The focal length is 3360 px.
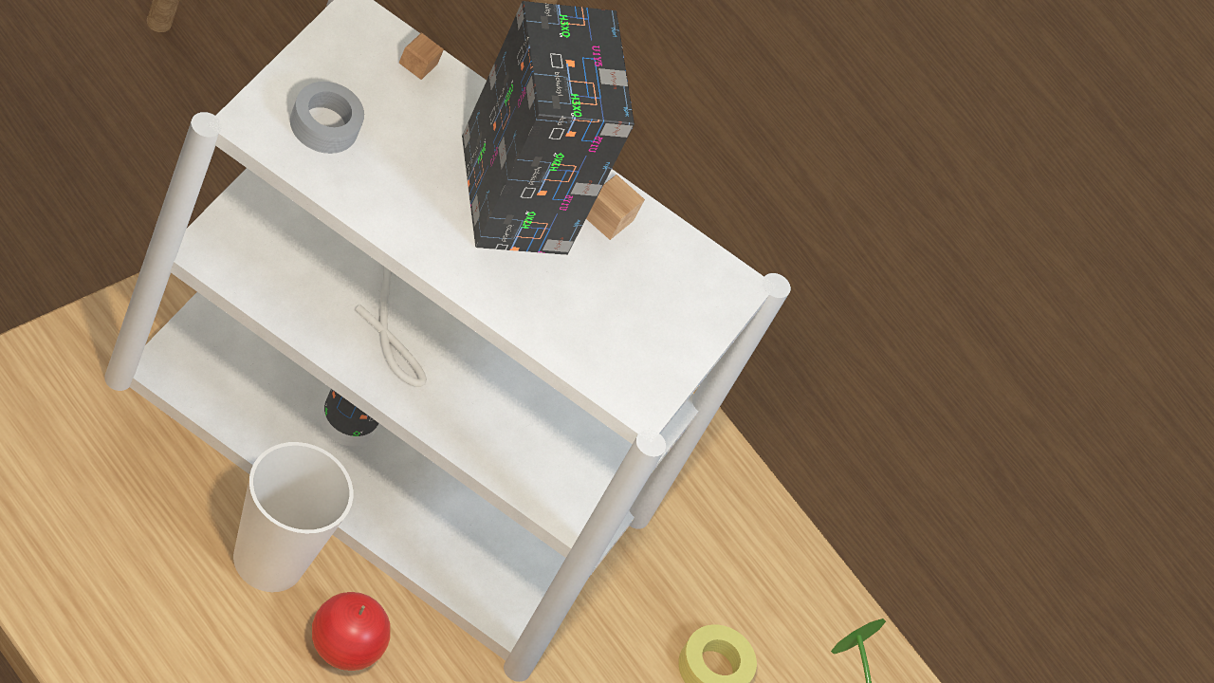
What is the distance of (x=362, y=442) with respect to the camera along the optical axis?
2.656m

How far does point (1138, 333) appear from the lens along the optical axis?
3927 mm

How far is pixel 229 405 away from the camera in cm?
264.1

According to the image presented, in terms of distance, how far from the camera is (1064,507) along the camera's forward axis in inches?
147.55

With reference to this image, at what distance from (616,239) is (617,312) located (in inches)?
2.56

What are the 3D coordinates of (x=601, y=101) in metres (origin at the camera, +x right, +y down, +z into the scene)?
(-0.004, -0.164, 2.291)

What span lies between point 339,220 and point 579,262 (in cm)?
17.7

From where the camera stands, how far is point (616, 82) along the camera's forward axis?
7.561 feet

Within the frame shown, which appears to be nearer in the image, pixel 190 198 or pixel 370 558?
pixel 190 198

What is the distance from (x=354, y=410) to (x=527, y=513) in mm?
210

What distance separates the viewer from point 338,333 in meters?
2.512

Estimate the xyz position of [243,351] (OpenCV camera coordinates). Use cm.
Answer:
(-29.0, 0.8, 267.3)

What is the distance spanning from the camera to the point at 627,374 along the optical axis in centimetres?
236.9

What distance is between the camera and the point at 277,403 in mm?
2656

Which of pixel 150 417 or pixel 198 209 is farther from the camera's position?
pixel 198 209

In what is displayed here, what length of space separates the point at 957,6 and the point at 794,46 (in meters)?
0.248

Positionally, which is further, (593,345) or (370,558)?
(370,558)
